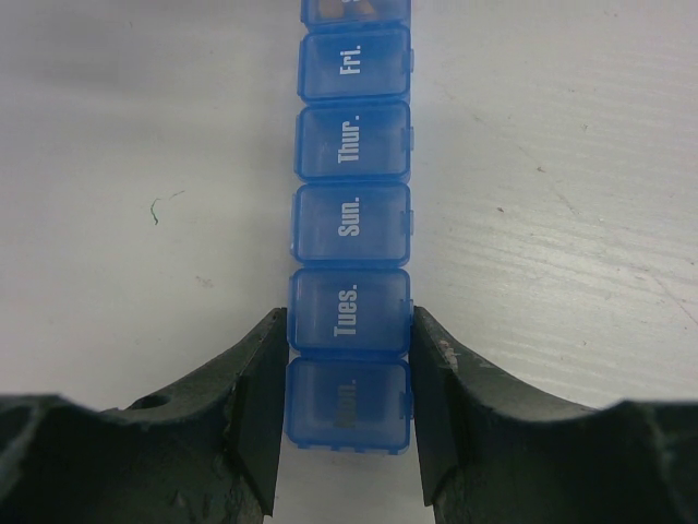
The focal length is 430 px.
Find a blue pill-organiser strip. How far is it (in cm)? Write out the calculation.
Location: (352, 406)
Endpoints: (347, 448), (350, 361)
Apparent size = √((350 - 347)² + (448 - 361)²) = 87 px
True size ≈ 2.6 cm
Distance = focal length × true size / apparent size = 430 × 2.6 / 87 = 12.9 cm
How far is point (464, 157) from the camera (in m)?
0.161
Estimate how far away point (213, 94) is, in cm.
18.1
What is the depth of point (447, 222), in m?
0.158
